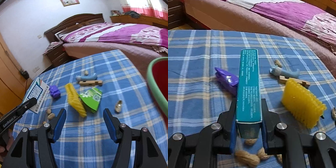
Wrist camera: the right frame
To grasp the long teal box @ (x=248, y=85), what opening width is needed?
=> roughly 2.0 centimetres
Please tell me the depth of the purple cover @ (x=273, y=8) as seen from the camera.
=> roughly 90.9 centimetres
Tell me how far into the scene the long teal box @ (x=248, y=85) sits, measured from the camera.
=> roughly 11.4 centimetres
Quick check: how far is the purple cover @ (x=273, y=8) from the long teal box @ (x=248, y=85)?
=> roughly 95.0 centimetres
